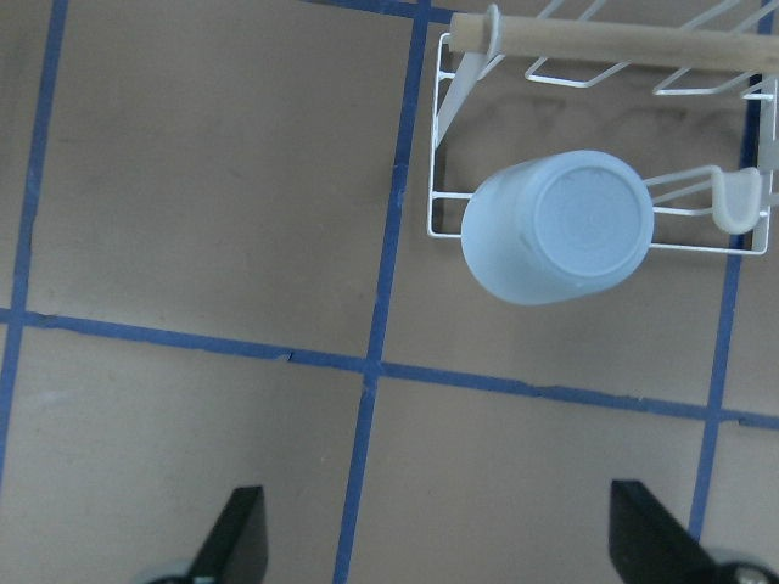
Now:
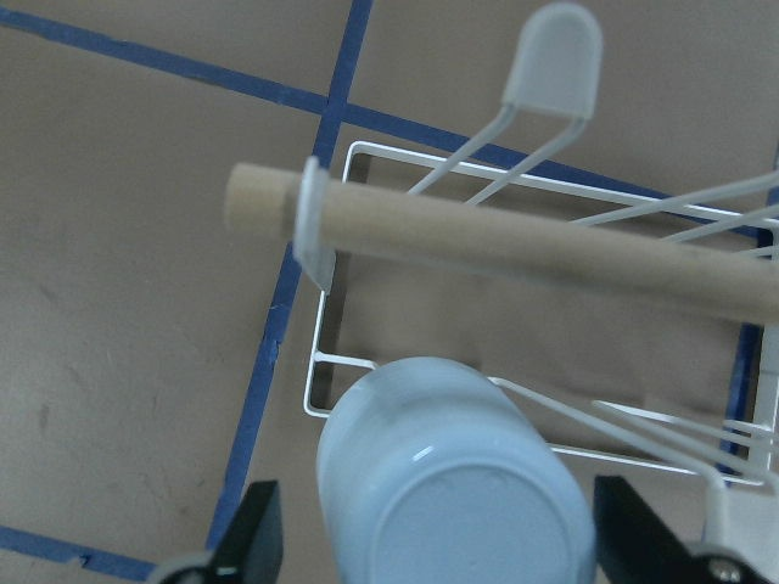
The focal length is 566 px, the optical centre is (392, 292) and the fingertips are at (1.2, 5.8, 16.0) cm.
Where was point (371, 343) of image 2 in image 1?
[469, 183]
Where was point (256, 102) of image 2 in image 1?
[363, 14]
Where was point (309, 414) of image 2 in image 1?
[433, 236]
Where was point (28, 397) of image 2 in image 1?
[234, 247]
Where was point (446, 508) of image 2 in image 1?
[572, 191]
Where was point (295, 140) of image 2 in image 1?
[396, 39]
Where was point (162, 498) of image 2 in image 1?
[336, 309]
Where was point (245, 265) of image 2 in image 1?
[371, 137]
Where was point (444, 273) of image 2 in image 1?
[517, 124]
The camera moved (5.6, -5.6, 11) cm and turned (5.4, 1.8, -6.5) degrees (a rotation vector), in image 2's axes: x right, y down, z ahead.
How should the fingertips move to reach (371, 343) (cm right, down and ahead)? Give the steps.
Match in image 1: (469, 183)
Lens distortion: small
Without the rotation = (469, 183) rotated by (-5.4, -1.8, 6.5) degrees = (459, 246)
Parallax in y = 246 - 343 = -97 px
Pixels from centre = 246 - 292 = -46 px
Depth = (focal length * move down - pixels from centre * move ahead) / parallax = (566 * (-5.6) - (-46) * 11) / (-97) = (-3169.6 - (-506)) / (-97) = -2663.6 / (-97) = 27.5 cm
Right of the camera = (x - centre x) * depth / focal length = (371 - 392) * 27.5 / 566 = -1.0 cm
Down from the camera = (y - centre y) * depth / focal length = (343 - 292) * 27.5 / 566 = 2.5 cm
Offset = (right, down, depth) - fingertips = (-1.0, 2.5, 27.5) - (1.2, 5.8, 16.0) = (-2.2, -3.3, 11.5) cm
Is that point where the fingertips would close? no
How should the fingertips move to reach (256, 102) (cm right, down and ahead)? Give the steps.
Match in image 1: (363, 14)
Lens distortion: small
Without the rotation = (363, 14) rotated by (-5.4, -1.8, 6.5) degrees = (374, 75)
Parallax in x = 374 - 256 = 118 px
Pixels from centre = 374 - 392 = -18 px
Depth = (focal length * move right - pixels from centre * move ahead) / parallax = (566 * 5.6 - (-18) * 11) / 118 = (3169.6 - (-198)) / 118 = 3367.6 / 118 = 28.5 cm
Right of the camera = (x - centre x) * depth / focal length = (256 - 392) * 28.5 / 566 = -6.8 cm
Down from the camera = (y - centre y) * depth / focal length = (102 - 292) * 28.5 / 566 = -9.6 cm
Offset = (right, down, depth) - fingertips = (-6.8, -9.6, 28.5) - (1.2, 5.8, 16.0) = (-8.0, -15.4, 12.5) cm
Is that point where the fingertips would close? no
